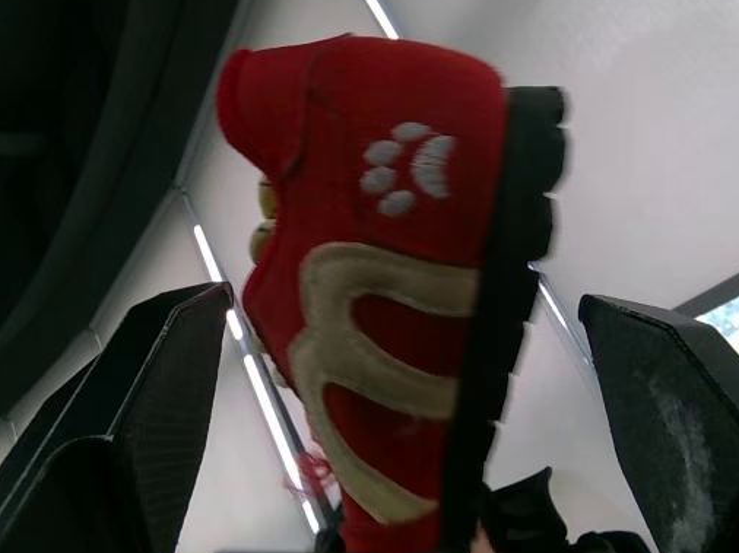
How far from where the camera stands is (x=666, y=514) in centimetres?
7.8

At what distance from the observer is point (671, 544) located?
0.08 metres

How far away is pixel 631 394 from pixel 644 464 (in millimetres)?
11

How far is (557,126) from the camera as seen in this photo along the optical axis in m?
0.09

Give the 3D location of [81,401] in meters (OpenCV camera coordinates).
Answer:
(-0.034, 0.015, 0.066)

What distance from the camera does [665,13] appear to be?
77.6 cm

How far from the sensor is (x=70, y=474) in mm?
61

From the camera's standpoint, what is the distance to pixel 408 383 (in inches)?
3.95

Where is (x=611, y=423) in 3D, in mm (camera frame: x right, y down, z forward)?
(42, 26, 98)

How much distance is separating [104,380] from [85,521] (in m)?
0.02

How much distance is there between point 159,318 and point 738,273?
2.860ft

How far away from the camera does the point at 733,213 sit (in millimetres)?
756

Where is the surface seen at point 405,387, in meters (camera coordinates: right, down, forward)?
(0.006, 0.020, 0.101)

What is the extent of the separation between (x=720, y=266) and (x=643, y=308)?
0.81 metres

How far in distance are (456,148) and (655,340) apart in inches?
1.64

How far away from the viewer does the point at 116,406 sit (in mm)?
64

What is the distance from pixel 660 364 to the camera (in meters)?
0.08

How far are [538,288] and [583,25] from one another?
904 millimetres
